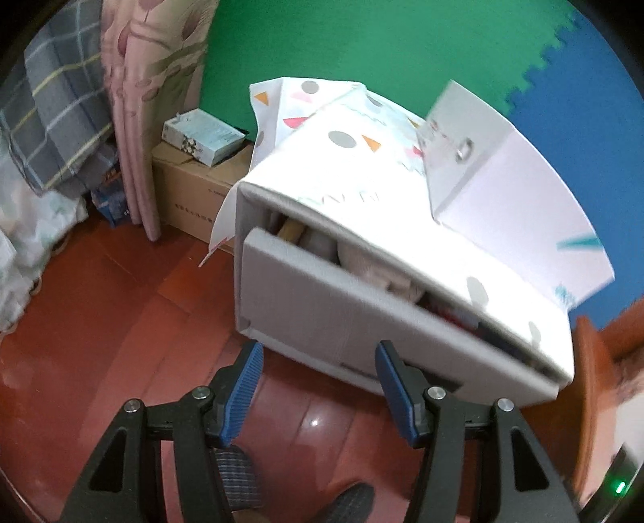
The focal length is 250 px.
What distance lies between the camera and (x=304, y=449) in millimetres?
463

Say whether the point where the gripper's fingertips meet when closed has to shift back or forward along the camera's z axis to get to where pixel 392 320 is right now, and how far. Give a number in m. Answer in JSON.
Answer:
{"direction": "forward", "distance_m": 0.050}

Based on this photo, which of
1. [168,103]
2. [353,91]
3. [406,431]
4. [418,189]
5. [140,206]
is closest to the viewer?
[406,431]

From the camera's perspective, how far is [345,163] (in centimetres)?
20.6

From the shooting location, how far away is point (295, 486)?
0.41 metres

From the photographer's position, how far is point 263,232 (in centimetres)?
17.7

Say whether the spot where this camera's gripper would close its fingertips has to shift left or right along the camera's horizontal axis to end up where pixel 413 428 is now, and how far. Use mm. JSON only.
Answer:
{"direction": "right", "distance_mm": 29}

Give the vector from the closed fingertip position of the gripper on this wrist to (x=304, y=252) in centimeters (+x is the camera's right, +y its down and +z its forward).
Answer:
(-1.0, -5.2, 4.8)

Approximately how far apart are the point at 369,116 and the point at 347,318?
0.28 metres

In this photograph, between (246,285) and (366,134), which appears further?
(366,134)

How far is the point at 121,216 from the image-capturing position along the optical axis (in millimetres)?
552

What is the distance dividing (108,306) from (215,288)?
307 millimetres

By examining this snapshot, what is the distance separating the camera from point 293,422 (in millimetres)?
491

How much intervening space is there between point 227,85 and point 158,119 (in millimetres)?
183

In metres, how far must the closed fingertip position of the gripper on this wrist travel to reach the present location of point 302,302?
0.07

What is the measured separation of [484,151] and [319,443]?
60.3 centimetres

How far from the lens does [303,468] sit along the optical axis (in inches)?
17.26

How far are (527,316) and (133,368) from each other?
2.322 feet

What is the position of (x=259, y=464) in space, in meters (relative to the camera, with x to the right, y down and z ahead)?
(-0.130, 0.411, 0.417)

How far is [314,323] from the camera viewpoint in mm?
221

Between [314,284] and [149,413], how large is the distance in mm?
137

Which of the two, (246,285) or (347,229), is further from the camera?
(246,285)

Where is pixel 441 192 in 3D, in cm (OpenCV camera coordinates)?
(11.5, -7.8, 20.1)

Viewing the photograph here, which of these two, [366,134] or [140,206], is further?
[140,206]

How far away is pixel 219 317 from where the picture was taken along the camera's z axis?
55.5 centimetres

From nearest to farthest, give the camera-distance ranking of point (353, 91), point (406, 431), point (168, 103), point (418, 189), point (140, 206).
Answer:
point (406, 431), point (418, 189), point (353, 91), point (168, 103), point (140, 206)

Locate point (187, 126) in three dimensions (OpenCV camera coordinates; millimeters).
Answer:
(-313, -361, 452)
